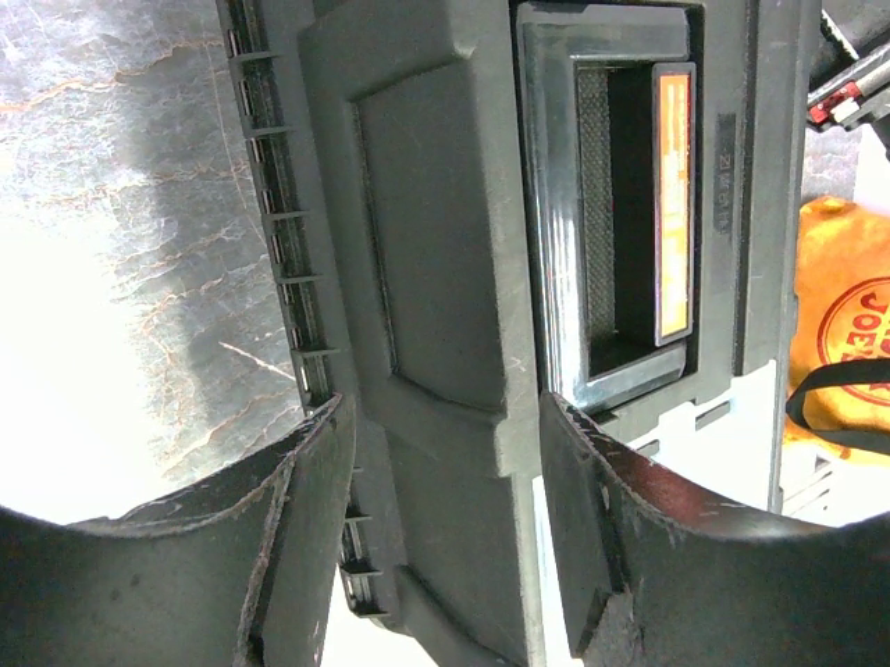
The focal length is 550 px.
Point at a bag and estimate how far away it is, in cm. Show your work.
Position in the image: (839, 403)
Opposite edges: (837, 199), (837, 456)
Apparent span = 456 − 199 = 257 px
Physical span ≈ 29.0 cm
Depth = focal length × physical span / apparent span = 550 × 29.0 / 257 = 62.1 cm
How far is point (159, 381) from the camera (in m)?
0.297
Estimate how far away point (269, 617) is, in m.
0.078
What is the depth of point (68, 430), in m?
0.279
